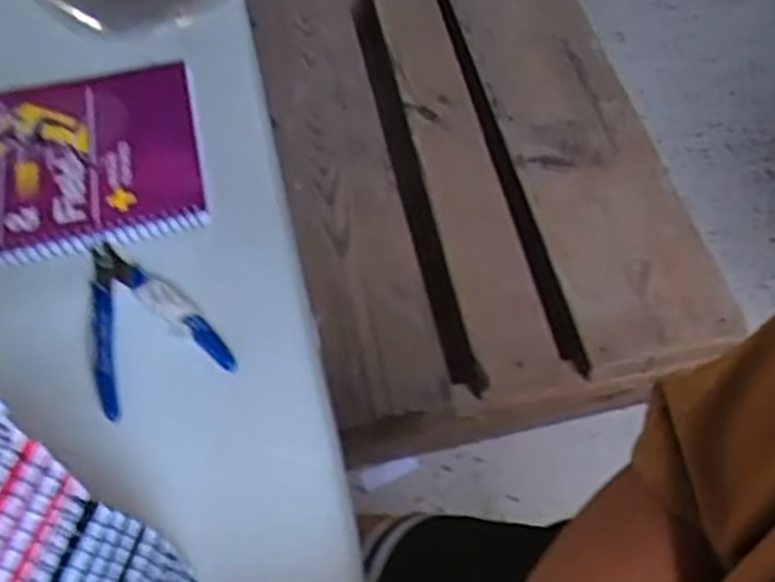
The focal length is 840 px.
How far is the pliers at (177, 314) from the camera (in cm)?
46.8
